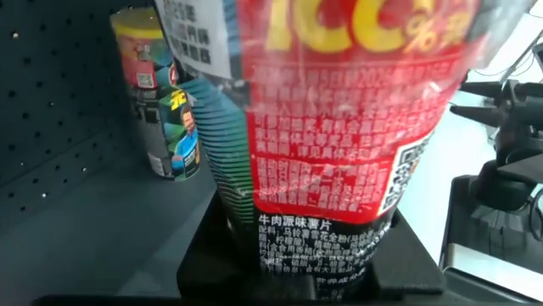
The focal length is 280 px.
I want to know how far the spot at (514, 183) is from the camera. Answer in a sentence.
I'd say 40.7 centimetres.
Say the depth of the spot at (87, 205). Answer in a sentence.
I'd say 31.6 centimetres.
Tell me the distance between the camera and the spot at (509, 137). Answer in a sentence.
It's 38.8 centimetres away.
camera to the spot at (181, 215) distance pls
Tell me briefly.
32.7 centimetres or so.
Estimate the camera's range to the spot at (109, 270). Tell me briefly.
About 26.6 centimetres from the camera.
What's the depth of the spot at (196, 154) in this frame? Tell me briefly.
Looks like 37.0 centimetres.
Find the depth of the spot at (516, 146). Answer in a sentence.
Its depth is about 38.1 centimetres.
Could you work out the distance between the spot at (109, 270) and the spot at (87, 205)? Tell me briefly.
roughly 9.1 centimetres
